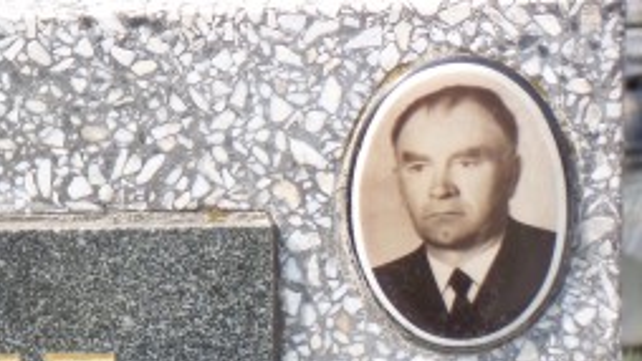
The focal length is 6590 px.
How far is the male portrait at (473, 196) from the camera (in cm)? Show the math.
Endpoints: (465, 85), (465, 343)
Real size ≈ 10.2 cm
Size in the image = 343 − 85 = 258 px
Distance = focal length × real size ÷ size in the image = 6590 × 10.2 ÷ 258 = 260.5 cm
